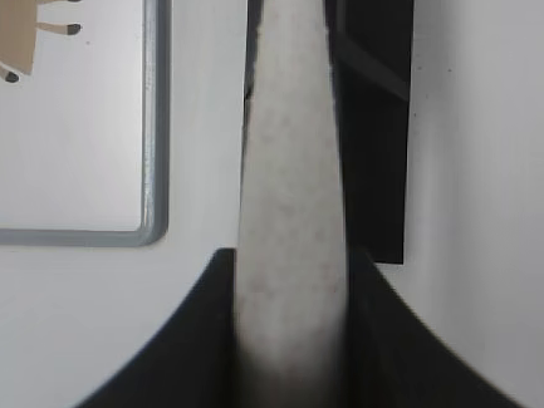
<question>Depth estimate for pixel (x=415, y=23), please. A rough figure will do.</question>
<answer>11 inches</answer>
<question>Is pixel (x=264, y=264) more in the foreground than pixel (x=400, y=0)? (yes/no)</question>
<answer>Yes</answer>
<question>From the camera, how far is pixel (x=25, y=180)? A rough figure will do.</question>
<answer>12 inches</answer>
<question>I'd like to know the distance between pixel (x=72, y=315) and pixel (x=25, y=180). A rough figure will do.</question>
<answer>3 inches</answer>
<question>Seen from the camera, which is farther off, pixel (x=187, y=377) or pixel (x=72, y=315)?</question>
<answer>Pixel (x=72, y=315)</answer>
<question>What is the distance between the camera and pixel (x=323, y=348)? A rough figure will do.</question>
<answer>4 inches</answer>
